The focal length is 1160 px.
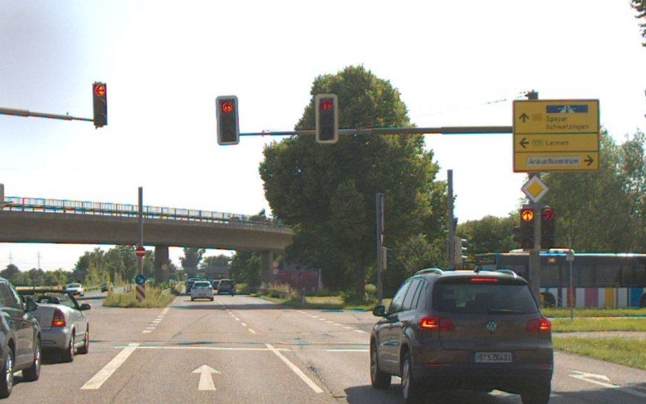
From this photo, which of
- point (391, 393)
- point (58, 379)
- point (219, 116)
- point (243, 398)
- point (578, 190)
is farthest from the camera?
point (578, 190)

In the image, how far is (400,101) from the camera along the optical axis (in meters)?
79.6

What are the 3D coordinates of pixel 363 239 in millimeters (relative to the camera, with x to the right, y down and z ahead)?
(2697, 2365, 77188)

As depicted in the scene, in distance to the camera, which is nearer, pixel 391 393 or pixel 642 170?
pixel 391 393

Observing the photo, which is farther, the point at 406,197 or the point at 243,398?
the point at 406,197

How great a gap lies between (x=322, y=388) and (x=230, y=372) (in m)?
3.13

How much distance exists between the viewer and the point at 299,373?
19367mm

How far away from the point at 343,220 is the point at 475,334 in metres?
59.1

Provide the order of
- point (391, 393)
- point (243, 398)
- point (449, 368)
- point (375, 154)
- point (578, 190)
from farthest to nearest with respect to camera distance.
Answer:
1. point (375, 154)
2. point (578, 190)
3. point (391, 393)
4. point (243, 398)
5. point (449, 368)

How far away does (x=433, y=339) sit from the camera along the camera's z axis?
13.9 metres

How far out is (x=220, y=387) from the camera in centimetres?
1659

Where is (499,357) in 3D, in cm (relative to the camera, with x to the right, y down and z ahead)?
(208, 176, 1390)

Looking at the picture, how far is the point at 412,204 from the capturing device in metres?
74.0

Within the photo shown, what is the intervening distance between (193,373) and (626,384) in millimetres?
6861

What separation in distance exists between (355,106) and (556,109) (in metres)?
40.6

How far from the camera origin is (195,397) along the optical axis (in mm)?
14875

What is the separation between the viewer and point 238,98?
3383 cm

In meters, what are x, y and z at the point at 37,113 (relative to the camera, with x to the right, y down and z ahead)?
(-7.66, -2.29, 30.81)

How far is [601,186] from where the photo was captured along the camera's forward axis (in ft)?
235

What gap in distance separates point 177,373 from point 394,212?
55626 millimetres

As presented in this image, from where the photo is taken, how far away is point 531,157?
3449 centimetres

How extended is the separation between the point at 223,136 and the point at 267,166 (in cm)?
4145

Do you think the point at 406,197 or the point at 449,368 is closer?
the point at 449,368
